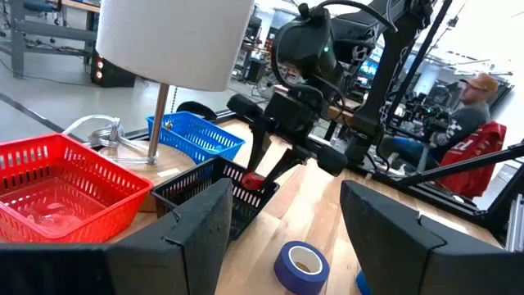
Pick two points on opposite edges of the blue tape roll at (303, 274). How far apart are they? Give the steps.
Real size ≈ 6.0 cm
Opposite edges: (278, 257), (325, 281)
Apparent size = √((325 − 278)² + (281 − 257)²) = 53 px
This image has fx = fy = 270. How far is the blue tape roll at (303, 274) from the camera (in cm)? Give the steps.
Distance = focal length × real size ÷ apparent size = 270 × 6.0 ÷ 53 = 30.6 cm
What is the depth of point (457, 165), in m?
0.709
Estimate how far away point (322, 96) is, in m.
0.344
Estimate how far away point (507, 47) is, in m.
3.451
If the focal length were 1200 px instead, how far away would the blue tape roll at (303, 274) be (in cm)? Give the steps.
Distance = focal length × real size ÷ apparent size = 1200 × 6.0 ÷ 53 = 135.8 cm
